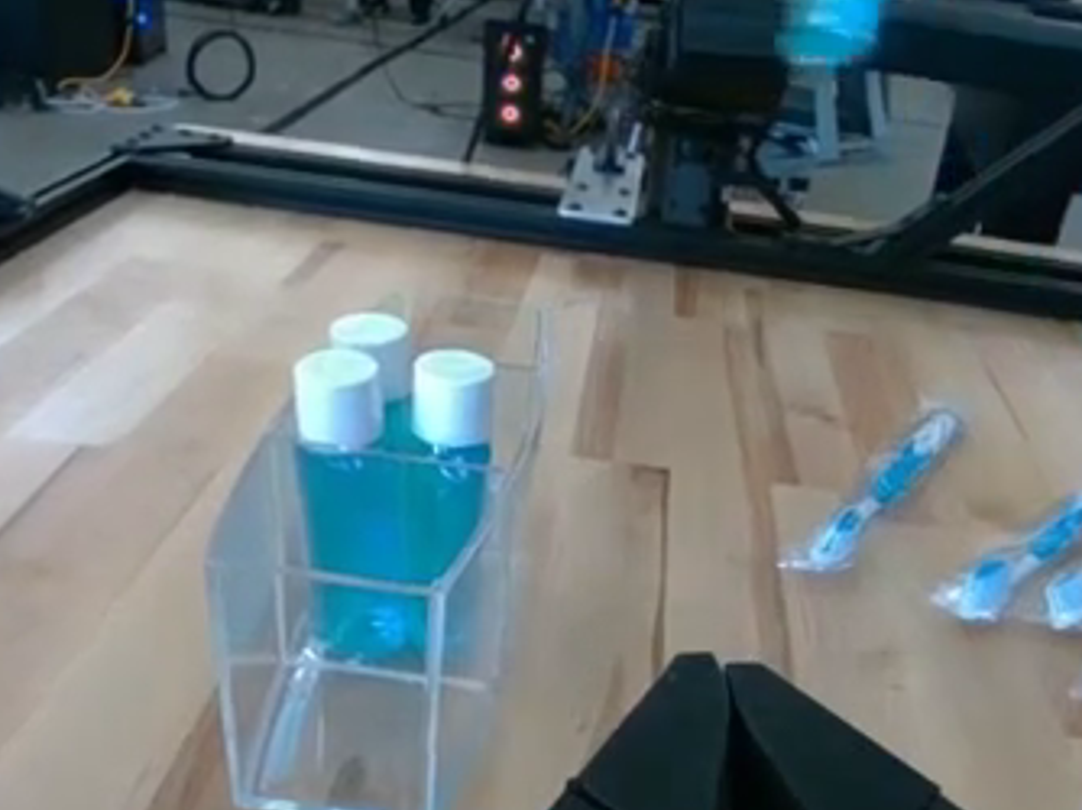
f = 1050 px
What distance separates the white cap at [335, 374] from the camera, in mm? 265 millimeters
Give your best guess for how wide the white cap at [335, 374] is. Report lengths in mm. 21 millimeters
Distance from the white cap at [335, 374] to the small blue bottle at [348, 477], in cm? 2.7 centimeters
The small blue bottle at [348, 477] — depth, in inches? 10.8 inches
